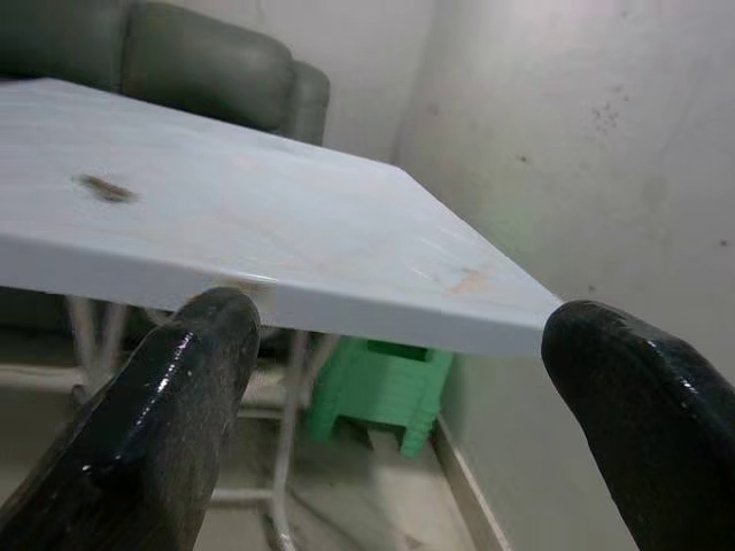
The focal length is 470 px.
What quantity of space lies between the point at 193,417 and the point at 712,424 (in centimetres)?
7.1

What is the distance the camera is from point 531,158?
3.571ft

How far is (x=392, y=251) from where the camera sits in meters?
0.54

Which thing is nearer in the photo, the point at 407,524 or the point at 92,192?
the point at 92,192

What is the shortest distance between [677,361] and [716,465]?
0.60 inches

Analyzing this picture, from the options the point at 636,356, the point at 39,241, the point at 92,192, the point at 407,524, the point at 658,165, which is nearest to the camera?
the point at 636,356

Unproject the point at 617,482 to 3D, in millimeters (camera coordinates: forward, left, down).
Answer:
(80, -42, 36)

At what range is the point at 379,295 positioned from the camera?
41.0cm

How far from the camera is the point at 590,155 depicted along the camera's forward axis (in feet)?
3.03

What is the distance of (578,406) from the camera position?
0.301ft

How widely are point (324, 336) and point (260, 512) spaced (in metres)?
0.43

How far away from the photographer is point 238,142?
810 mm

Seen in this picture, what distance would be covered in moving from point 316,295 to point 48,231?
0.654 ft

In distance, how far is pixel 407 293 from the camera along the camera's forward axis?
438 mm

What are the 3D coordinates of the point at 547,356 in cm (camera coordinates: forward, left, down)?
(10.4, -3.9, 1.8)

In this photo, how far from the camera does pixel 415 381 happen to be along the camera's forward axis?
1.12 metres

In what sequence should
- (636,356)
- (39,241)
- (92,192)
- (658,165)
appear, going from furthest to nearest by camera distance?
(658,165) → (92,192) → (39,241) → (636,356)

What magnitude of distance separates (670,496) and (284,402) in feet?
2.72

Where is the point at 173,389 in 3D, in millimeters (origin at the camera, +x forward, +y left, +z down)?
(64, 27, 16)

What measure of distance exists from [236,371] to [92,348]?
0.77 meters

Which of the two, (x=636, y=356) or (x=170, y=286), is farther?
(x=170, y=286)

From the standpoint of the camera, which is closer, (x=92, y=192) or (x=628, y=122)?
(x=92, y=192)

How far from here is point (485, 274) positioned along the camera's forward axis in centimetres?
56.7
